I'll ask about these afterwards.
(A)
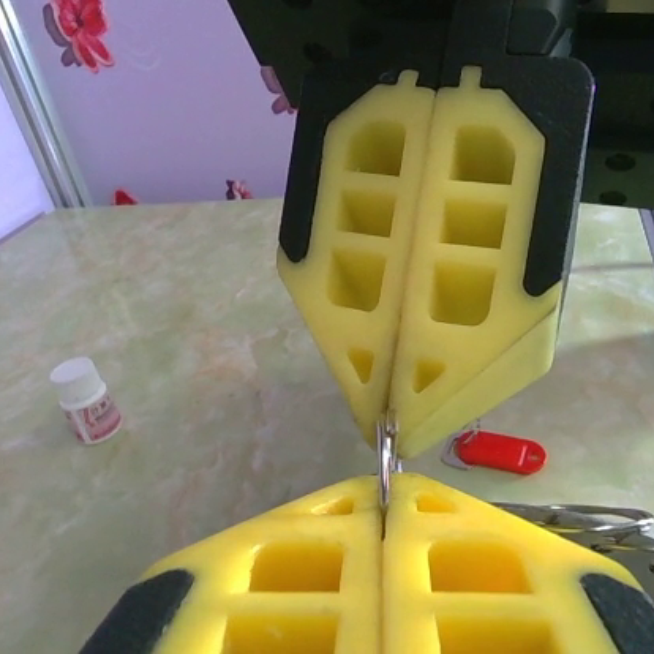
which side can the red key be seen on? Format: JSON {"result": "right"}
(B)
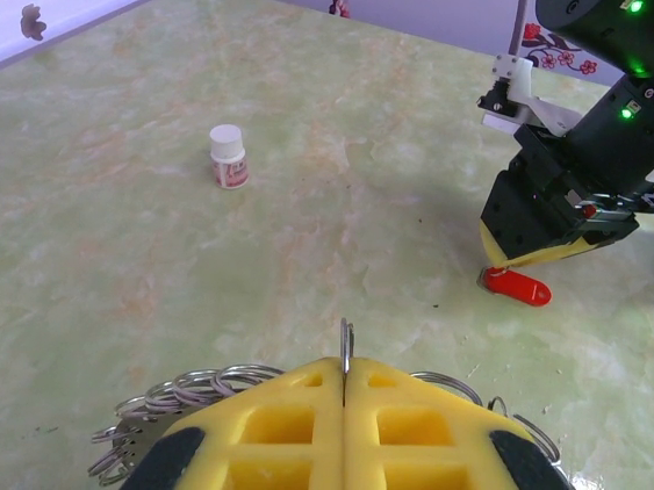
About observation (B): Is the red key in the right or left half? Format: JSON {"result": "right"}
